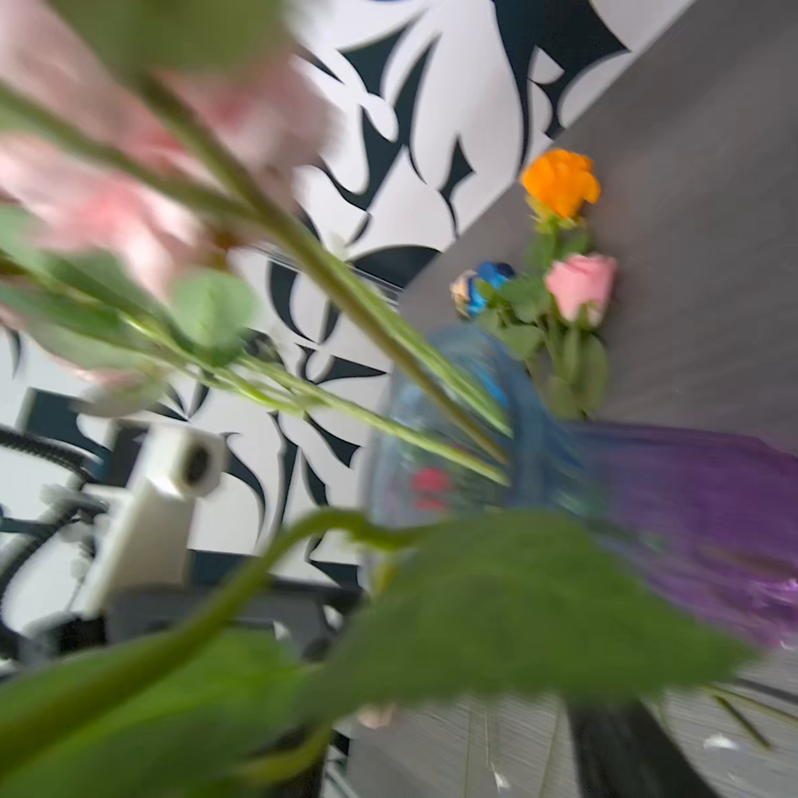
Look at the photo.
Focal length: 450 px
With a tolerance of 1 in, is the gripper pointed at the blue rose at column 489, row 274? Nope
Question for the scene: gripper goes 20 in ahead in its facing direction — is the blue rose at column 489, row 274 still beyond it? Nope
